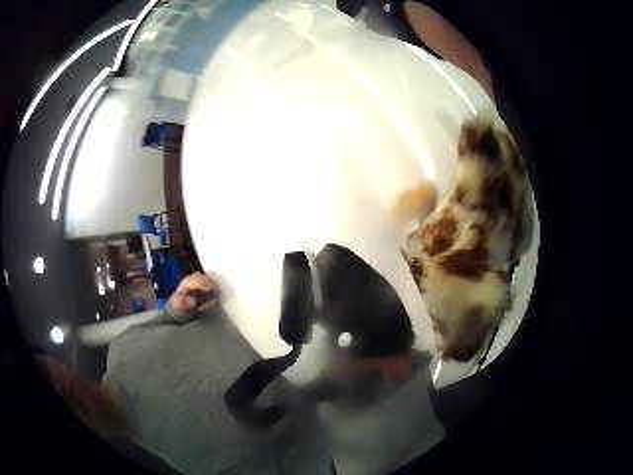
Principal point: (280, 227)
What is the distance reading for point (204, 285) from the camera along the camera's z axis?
219 millimetres
